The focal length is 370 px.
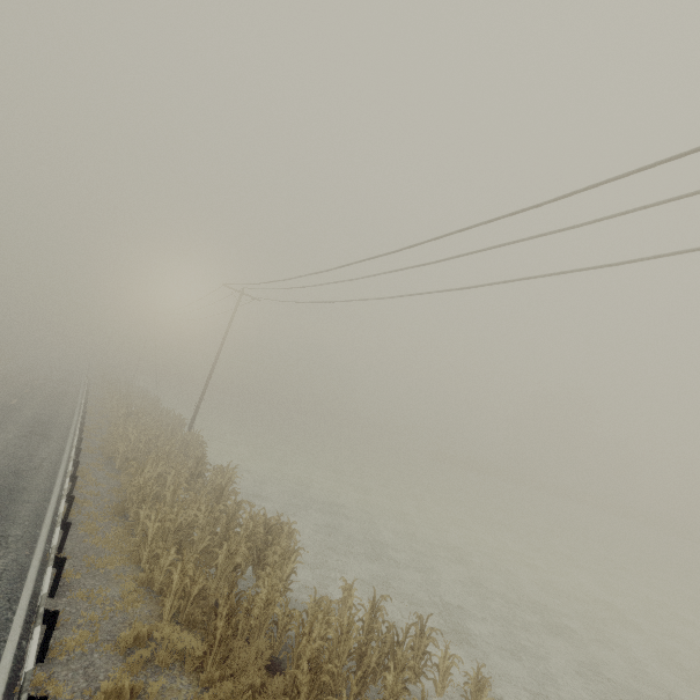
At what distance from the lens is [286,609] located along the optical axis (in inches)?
330

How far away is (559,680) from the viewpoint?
1105 centimetres

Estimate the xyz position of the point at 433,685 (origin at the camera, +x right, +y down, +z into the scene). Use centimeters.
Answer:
(213, 866, 938)

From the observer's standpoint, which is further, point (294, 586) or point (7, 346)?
point (7, 346)

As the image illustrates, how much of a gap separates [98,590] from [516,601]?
15899 mm

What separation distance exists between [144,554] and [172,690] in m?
3.56

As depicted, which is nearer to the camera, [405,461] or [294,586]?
[294,586]

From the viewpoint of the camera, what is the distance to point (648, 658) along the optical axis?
13909mm

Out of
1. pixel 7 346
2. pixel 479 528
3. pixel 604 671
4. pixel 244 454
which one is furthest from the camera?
pixel 7 346

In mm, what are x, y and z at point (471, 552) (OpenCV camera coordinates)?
(6870, 11606, 20892)

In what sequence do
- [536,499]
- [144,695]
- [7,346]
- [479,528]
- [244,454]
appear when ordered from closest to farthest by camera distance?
1. [144,695]
2. [479,528]
3. [244,454]
4. [536,499]
5. [7,346]

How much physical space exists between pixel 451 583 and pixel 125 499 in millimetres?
13931

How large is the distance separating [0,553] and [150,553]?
137 inches

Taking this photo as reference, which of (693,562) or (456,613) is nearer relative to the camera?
(456,613)

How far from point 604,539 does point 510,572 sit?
23627mm

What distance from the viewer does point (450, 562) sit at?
1837 centimetres

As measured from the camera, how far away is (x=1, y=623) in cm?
723

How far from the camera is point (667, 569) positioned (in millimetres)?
29980

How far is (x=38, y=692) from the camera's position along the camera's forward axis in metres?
6.22

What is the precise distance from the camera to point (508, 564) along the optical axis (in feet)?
67.7
